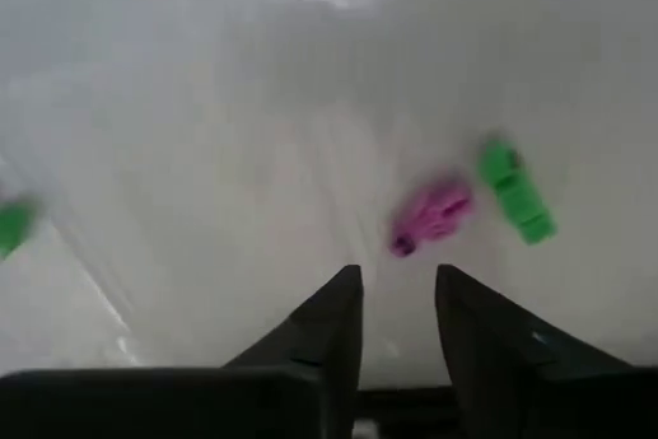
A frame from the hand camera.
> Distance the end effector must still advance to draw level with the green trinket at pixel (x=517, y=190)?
0.8 inches
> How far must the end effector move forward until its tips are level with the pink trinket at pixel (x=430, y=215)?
1.0 inches
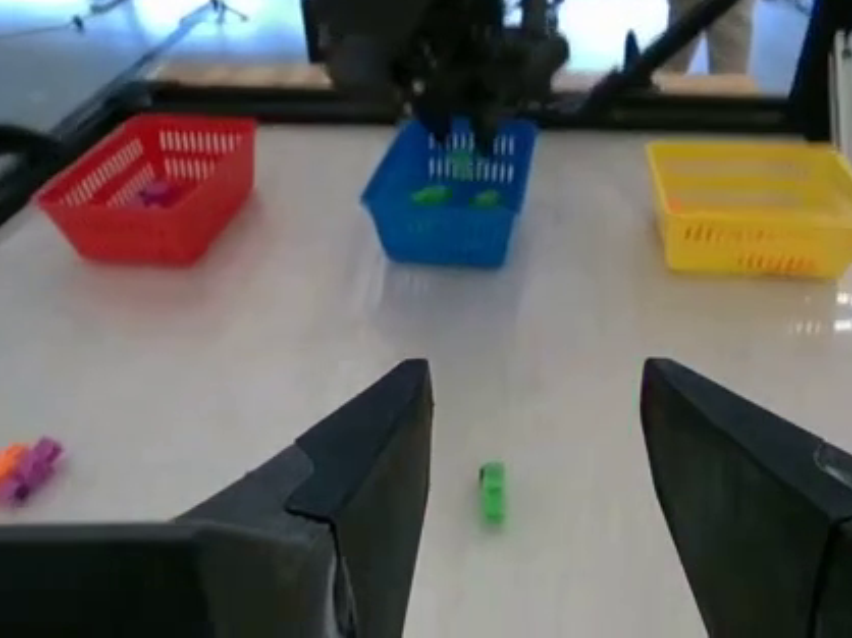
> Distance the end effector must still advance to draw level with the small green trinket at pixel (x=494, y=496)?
7.0 inches
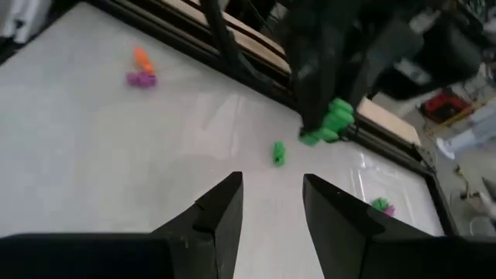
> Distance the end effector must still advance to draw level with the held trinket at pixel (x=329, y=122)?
1.5 inches
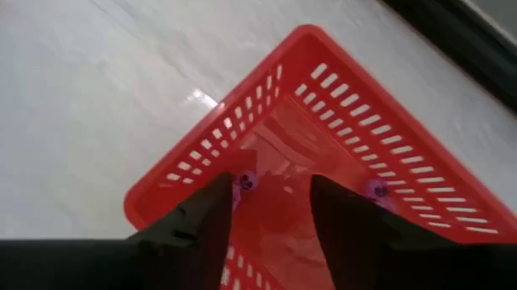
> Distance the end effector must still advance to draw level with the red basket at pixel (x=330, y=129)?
2.4 inches
